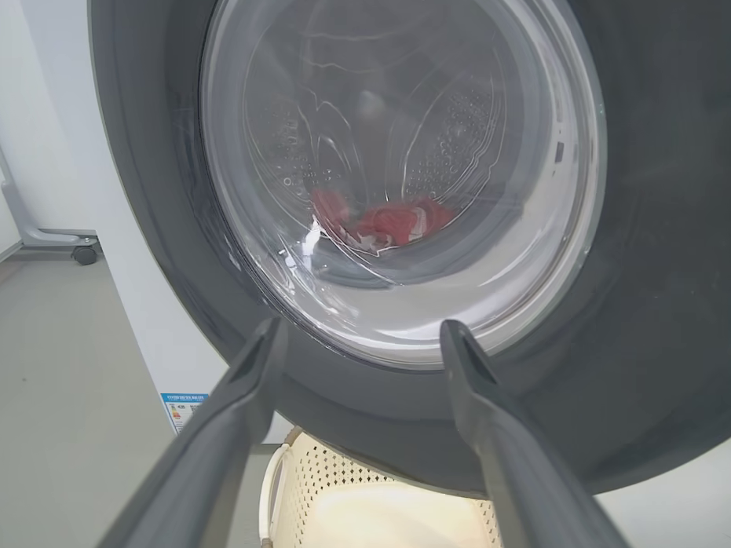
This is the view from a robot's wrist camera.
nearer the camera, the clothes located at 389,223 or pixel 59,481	the clothes located at 389,223
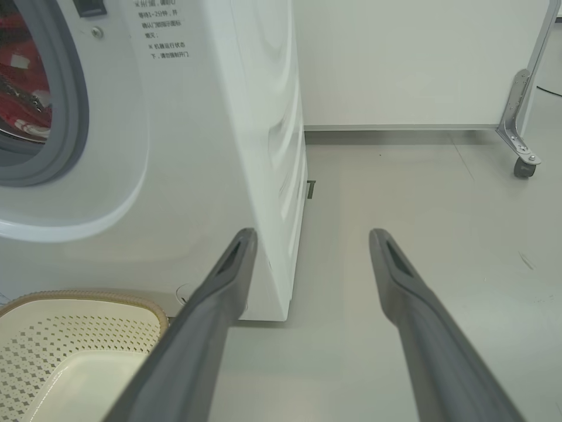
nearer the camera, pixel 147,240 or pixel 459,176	pixel 147,240
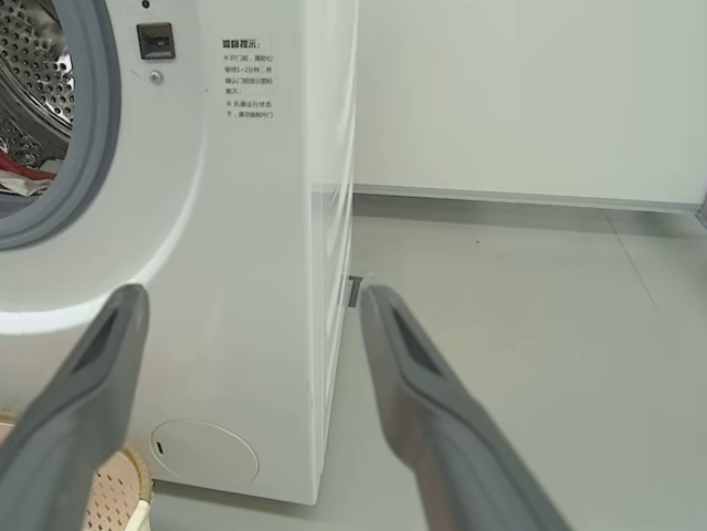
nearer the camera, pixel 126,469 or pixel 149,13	pixel 149,13
